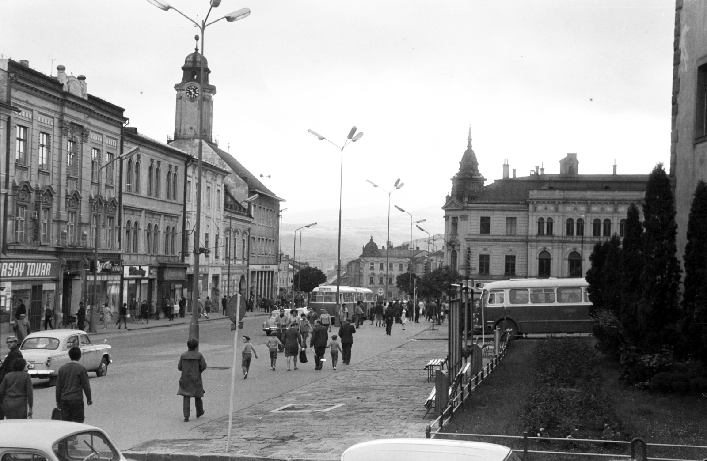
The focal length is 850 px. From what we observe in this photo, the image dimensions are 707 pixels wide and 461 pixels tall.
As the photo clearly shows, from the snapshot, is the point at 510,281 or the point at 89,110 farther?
the point at 89,110

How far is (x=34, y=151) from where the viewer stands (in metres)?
43.5

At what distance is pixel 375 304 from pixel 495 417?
5864cm

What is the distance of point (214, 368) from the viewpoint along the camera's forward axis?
2731 cm

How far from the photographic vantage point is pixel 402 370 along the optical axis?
2678cm

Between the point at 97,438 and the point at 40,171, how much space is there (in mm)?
38873

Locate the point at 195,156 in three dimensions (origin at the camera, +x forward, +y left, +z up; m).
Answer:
(76.19, 14.26, 6.70)

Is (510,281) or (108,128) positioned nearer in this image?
(510,281)

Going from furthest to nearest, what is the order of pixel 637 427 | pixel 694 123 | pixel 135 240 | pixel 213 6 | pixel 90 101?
pixel 135 240 > pixel 90 101 > pixel 213 6 > pixel 694 123 > pixel 637 427

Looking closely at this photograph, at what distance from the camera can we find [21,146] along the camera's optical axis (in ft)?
139

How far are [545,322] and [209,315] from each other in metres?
35.4

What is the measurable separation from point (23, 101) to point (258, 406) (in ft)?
97.2

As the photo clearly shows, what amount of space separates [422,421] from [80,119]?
38.0 meters

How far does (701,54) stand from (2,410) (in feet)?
53.6

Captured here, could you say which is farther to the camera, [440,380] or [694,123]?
[694,123]

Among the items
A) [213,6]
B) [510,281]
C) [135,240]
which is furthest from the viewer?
[135,240]

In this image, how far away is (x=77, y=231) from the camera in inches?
1913

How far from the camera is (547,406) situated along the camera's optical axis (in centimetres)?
1435

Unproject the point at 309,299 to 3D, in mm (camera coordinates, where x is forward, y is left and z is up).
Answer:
(64688, 3326, -5284)

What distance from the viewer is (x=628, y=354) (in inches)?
722

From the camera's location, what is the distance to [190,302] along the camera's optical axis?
69.9 metres

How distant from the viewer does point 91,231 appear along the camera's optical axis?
5062 centimetres

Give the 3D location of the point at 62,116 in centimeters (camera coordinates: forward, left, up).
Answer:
(4662, 1603, 629)
